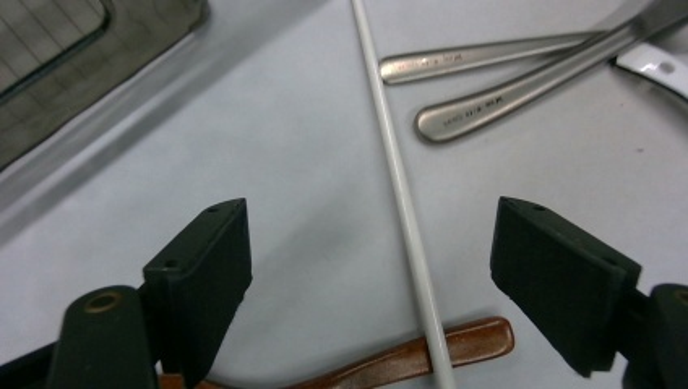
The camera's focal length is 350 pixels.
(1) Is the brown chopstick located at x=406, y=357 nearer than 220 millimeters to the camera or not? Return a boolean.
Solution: True
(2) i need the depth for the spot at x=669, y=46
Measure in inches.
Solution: About 6.7 inches from the camera.
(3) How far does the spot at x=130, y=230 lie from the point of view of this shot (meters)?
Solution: Looks like 0.145 meters.
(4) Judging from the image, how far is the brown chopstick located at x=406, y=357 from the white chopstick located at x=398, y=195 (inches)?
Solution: Somewhere around 2.7 inches.
